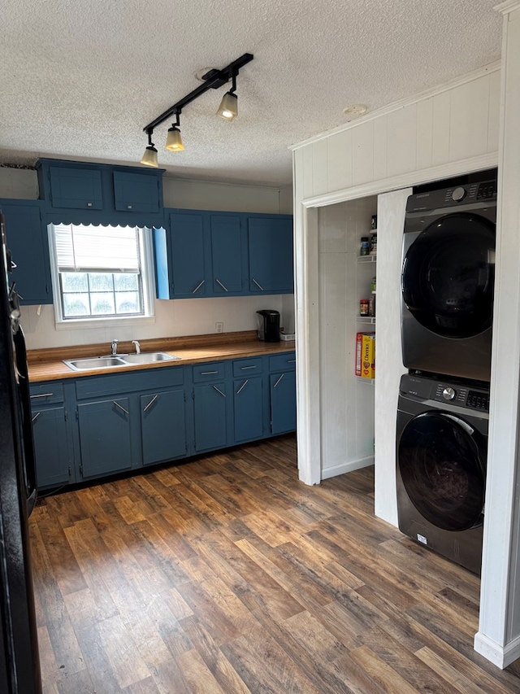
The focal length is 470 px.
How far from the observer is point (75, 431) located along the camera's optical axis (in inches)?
135

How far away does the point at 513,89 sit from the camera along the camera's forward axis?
163cm

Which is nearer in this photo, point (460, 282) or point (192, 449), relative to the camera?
point (460, 282)

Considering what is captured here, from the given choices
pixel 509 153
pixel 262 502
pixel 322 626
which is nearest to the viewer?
pixel 509 153

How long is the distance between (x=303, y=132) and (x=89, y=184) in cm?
172

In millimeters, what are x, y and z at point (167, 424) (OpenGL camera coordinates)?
(-749, -627, -3783)

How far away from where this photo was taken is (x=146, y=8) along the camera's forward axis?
5.17ft

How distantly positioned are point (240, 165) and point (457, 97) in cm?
203

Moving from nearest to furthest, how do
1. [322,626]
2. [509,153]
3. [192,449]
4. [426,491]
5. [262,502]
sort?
[509,153]
[322,626]
[426,491]
[262,502]
[192,449]

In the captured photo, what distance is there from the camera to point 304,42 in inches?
71.9

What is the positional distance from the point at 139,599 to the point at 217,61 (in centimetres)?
249

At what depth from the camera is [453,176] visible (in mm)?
2244

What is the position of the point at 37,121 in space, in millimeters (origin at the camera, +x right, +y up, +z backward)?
(-1272, 1288, -2666)

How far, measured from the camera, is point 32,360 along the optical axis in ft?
12.3

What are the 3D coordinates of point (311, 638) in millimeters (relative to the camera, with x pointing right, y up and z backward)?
(221, -1245, -1993)

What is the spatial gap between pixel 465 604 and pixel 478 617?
159mm

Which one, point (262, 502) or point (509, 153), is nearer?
point (509, 153)

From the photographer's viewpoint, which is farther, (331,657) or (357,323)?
(357,323)

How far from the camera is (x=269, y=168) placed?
4012 millimetres

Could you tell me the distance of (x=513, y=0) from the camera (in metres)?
1.57

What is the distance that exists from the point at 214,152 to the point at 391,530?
2.83 m

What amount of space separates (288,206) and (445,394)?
3104 mm

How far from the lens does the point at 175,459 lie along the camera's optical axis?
12.8 feet
